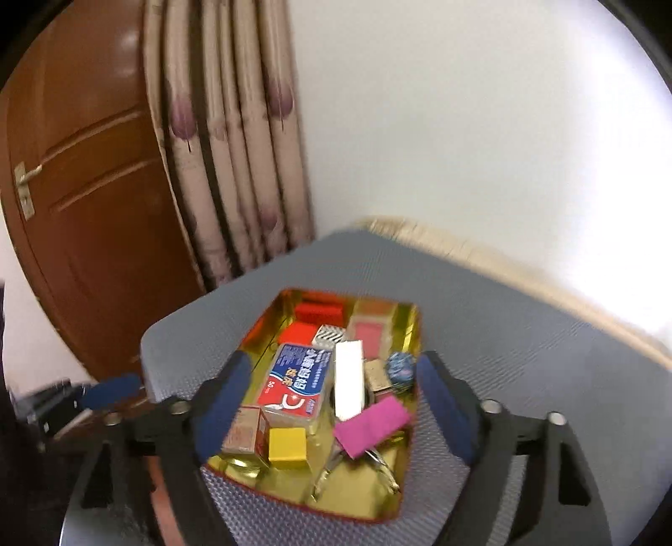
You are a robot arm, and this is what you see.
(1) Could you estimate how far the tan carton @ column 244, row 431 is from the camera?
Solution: The camera is 6.6 inches from the tan carton @ column 244, row 431.
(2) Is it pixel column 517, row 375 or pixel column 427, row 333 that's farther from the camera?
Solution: Pixel column 427, row 333 is the farther one.
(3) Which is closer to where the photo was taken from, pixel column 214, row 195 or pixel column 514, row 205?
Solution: Pixel column 514, row 205 is closer to the camera.
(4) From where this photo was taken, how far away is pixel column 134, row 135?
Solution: It's roughly 20.1 inches from the lens.
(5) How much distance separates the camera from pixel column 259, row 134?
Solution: Maybe 24.7 inches.
